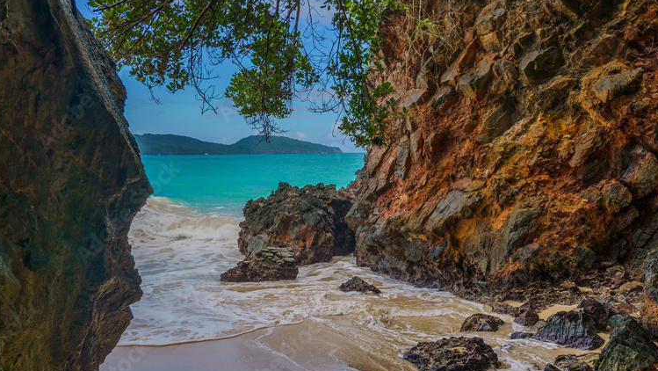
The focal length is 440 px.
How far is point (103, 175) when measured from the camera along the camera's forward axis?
3.90 m

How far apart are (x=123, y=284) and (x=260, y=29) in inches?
137

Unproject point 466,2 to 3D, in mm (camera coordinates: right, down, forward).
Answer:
(3134, -4158, 10207)

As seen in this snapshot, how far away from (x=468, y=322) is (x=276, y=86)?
4.88 m

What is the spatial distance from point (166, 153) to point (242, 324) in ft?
239

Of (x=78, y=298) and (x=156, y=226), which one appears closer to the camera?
(x=78, y=298)

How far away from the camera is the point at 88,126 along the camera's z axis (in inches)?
141

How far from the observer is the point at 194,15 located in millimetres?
4814

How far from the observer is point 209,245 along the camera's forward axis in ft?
62.9

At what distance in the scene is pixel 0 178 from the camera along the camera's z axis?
294 cm

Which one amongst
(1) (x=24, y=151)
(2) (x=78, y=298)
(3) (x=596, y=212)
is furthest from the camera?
(3) (x=596, y=212)

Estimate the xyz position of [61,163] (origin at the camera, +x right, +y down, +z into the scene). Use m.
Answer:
(-2.16, -0.18, 3.50)

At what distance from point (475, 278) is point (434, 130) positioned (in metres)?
3.55

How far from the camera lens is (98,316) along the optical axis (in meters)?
4.63

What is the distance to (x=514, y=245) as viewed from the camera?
27.8 ft

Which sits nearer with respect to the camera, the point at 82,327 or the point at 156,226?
the point at 82,327

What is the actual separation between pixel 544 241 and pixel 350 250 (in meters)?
8.08

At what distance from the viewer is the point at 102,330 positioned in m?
4.80

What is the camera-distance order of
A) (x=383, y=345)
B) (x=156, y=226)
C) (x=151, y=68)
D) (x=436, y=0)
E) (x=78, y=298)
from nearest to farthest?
(x=78, y=298), (x=151, y=68), (x=383, y=345), (x=436, y=0), (x=156, y=226)

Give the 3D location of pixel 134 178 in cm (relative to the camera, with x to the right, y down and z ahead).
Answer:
(-183, -7, 411)

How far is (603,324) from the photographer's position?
20.7 feet

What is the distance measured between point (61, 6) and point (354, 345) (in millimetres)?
5661

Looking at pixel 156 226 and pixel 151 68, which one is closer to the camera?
pixel 151 68
